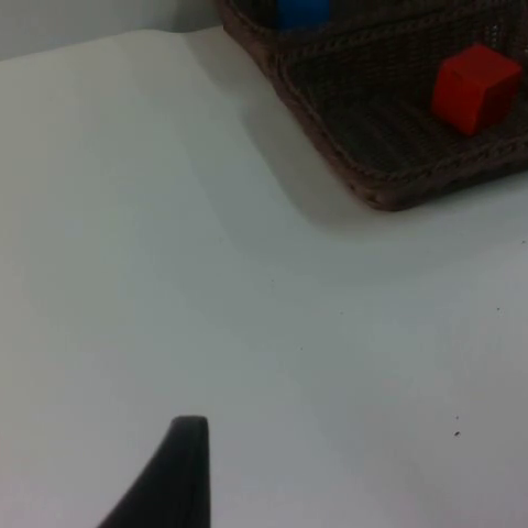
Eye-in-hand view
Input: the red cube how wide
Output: 7.0 cm
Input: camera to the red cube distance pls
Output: 55.8 cm
